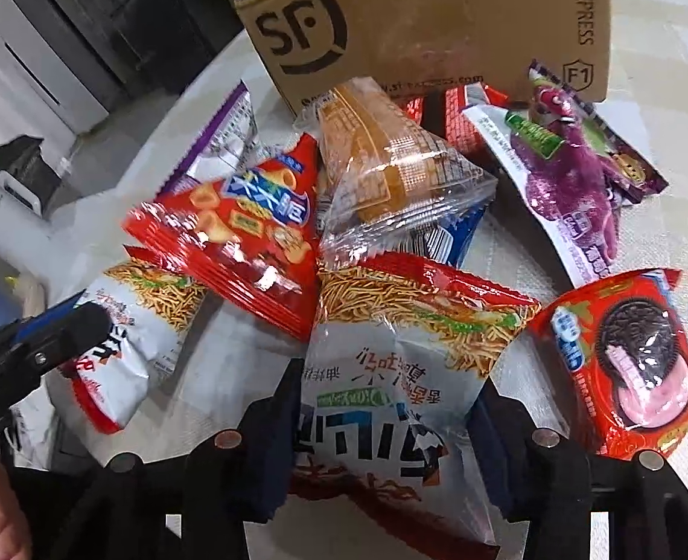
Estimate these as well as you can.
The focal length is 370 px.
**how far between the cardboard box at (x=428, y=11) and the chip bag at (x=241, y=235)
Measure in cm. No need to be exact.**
Roughly 14 centimetres.

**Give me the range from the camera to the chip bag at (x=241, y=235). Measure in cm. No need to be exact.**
Roughly 14 centimetres.

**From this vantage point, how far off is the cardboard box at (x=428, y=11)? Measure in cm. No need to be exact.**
Roughly 14 centimetres.

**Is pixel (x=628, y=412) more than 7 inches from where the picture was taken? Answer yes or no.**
No.

